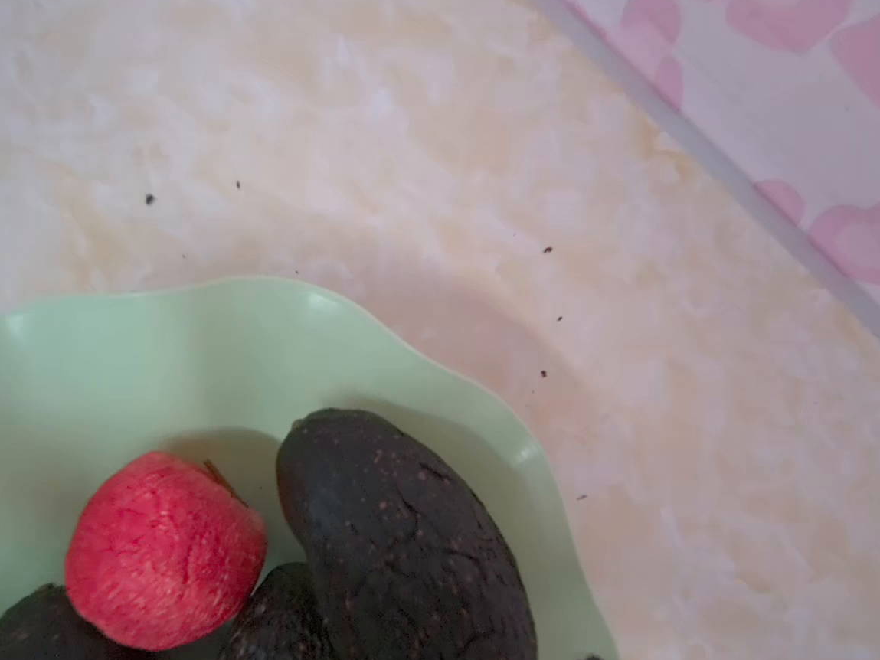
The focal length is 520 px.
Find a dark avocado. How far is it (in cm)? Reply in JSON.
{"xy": [420, 593], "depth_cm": 12.4}
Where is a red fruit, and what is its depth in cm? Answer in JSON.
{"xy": [165, 558], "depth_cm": 13.7}
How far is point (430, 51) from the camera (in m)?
0.24
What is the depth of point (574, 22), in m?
0.27
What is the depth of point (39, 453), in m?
0.15
